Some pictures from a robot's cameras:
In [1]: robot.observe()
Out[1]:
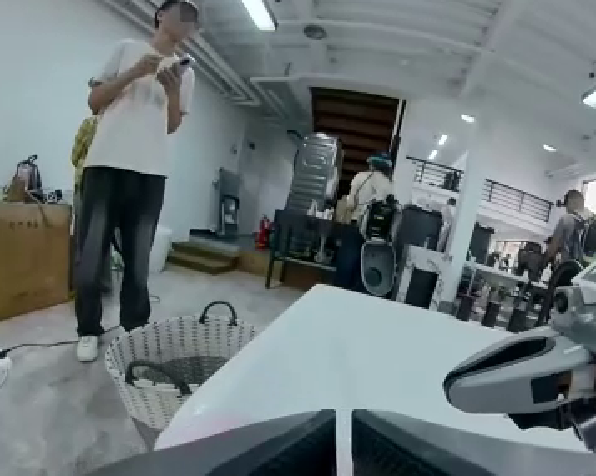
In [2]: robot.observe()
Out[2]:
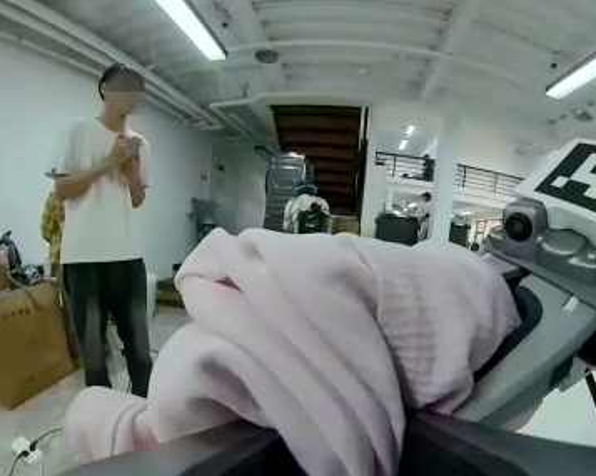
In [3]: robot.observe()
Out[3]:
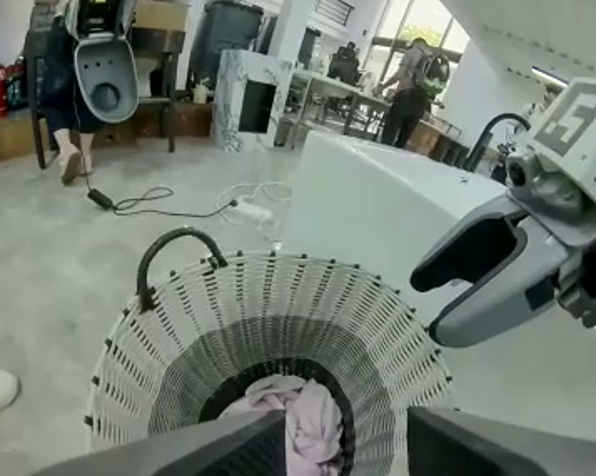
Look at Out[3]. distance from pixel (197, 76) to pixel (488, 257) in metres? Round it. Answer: 2.9m
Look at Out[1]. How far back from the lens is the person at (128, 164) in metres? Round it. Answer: 1.0m
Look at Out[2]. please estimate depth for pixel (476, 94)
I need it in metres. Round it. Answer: 2.5m
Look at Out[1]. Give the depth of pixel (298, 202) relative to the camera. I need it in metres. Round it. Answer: 3.4m
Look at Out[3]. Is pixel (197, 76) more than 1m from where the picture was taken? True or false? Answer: true
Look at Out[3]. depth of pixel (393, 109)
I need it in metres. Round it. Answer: 3.0m
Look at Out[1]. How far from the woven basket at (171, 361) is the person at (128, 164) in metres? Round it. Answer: 0.8m
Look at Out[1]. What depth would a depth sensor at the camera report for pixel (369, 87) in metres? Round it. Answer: 3.0m
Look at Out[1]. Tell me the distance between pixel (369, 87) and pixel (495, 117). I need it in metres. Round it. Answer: 1.6m
